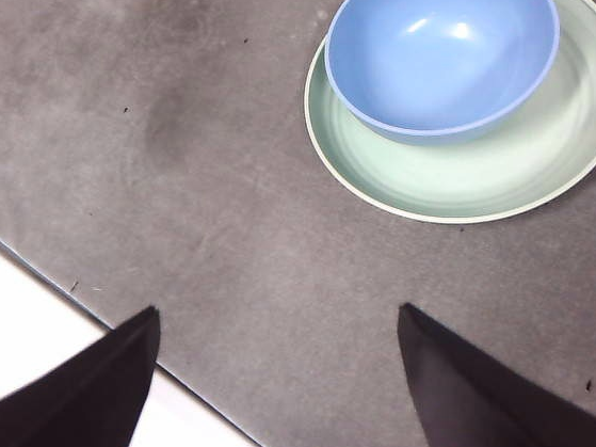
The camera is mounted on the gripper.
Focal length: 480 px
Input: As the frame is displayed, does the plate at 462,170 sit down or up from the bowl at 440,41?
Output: Down
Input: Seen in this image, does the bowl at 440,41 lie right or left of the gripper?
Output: Right
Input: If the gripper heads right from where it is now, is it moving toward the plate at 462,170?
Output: Yes
